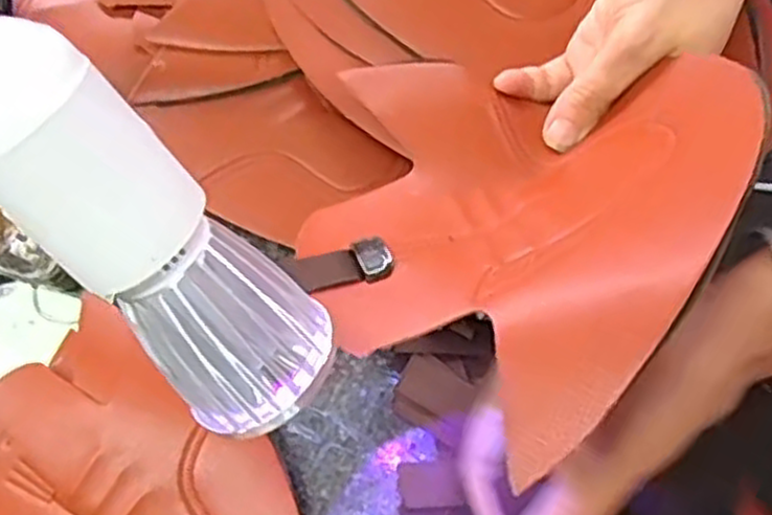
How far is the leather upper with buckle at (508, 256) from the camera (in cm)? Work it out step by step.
Edges: (294, 247), (719, 247)
True size ≈ 16.3 cm
Size in pixels = 719 - 294 = 425 px
Focal length ≈ 800 px
Distance from the camera = focal length · true size / size in pixels = 800 · 16.3 / 425 = 30.7 cm
